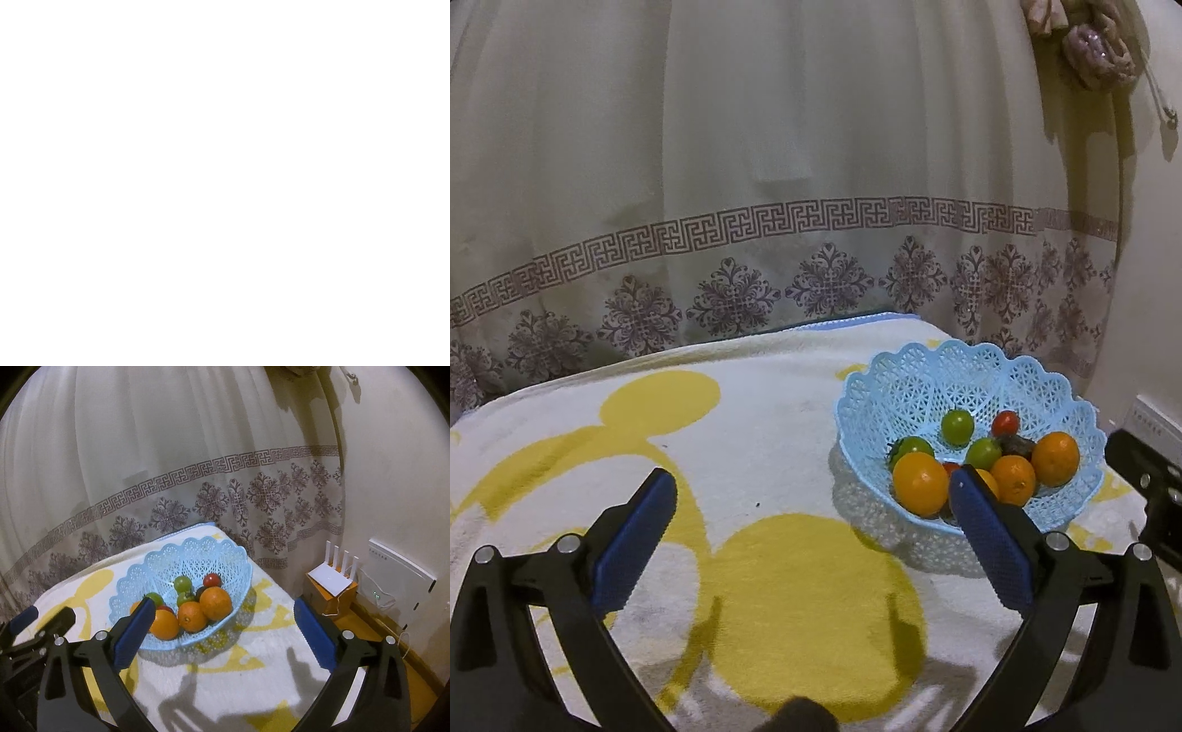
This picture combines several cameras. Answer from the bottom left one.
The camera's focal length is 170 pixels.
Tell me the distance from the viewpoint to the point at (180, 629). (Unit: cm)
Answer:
21.0
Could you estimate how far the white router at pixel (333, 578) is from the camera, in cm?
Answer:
76.1
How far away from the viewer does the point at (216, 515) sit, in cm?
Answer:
60.7
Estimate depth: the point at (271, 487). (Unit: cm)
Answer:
51.4
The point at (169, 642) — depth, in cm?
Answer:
18.2
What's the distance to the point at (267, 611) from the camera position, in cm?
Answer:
20.9
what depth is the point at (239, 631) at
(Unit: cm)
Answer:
19.4
